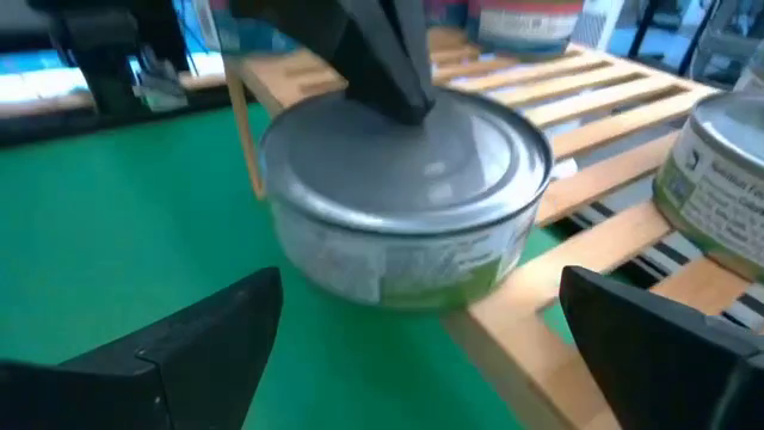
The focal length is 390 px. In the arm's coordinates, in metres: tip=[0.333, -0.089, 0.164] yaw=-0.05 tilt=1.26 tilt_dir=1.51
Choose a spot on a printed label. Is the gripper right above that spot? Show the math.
Printed label: at (714, 192)
Going straight down, the gripper lands at: (424, 282)
Offset right in the picture ≈ 0.096 m
Offset up in the picture ≈ 0.030 m
Picture right, in the arm's axes = (cos(yaw), sin(yaw)) = (cos(-0.05), sin(-0.05)) = (0.999, -0.050)
Picture up, in the arm's axes = (-sin(yaw), cos(yaw)) = (0.050, 0.999)
Move = offset right × picture right + offset up × picture up = 0.096 × (0.999, -0.050) + 0.030 × (0.050, 0.999) = (0.097, 0.025) m
New position = tip + move = (0.333, -0.089) + (0.097, 0.025) = (0.430, -0.064) m
Distance to move = √(0.097² + 0.025²) = 0.100 m
Lined up (within 0.02 m)? 0.100 ≥ 0.02, so no
